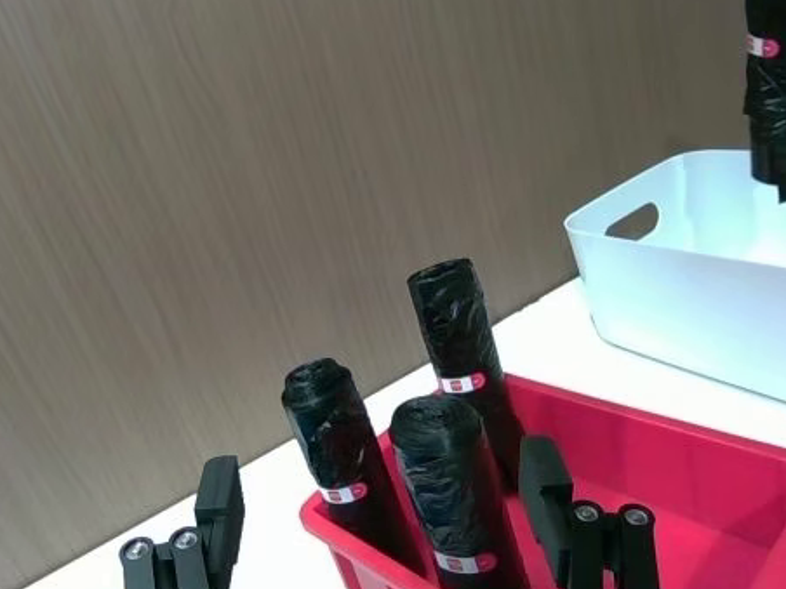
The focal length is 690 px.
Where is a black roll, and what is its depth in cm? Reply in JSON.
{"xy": [444, 457], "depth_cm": 28.4}
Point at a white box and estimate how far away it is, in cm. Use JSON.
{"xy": [772, 297], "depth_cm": 44.2}
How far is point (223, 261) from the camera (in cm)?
56.6
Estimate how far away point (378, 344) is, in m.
0.650
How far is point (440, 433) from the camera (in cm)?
28.5
